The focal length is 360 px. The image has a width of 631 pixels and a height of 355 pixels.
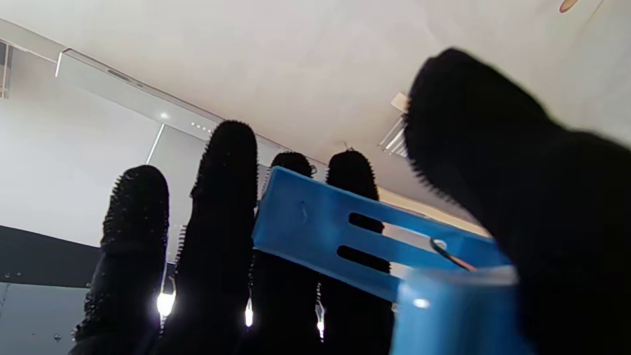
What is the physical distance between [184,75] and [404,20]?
1.268ft

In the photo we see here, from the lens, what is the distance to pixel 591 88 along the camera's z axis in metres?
0.774

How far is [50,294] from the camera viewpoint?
1.758 meters

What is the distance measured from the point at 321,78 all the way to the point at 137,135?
368mm

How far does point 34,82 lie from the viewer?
22.18 inches

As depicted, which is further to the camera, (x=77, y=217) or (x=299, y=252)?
(x=77, y=217)

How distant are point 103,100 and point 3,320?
5.654 feet

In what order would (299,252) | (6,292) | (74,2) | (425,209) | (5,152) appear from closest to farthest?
1. (299,252)
2. (74,2)
3. (5,152)
4. (425,209)
5. (6,292)

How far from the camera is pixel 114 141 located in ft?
2.201

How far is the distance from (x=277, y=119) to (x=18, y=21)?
454 millimetres

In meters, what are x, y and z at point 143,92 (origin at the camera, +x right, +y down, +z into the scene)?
(-0.312, -0.154, 0.627)

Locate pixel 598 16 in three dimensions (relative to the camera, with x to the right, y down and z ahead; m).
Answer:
(0.475, -0.271, 0.674)

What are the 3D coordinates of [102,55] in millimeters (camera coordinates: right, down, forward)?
(-361, -207, 580)

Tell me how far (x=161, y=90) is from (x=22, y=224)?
51.6 cm

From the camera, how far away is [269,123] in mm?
720

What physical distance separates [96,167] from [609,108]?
106.7cm

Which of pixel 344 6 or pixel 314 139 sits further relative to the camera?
pixel 314 139

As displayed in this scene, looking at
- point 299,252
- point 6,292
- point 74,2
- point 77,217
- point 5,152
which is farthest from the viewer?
point 6,292

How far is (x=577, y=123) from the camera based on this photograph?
2.725 feet

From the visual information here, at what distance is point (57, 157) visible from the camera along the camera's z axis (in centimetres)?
67.0

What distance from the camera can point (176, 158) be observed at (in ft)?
2.413

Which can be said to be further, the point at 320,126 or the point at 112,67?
the point at 320,126

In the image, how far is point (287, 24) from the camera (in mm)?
602
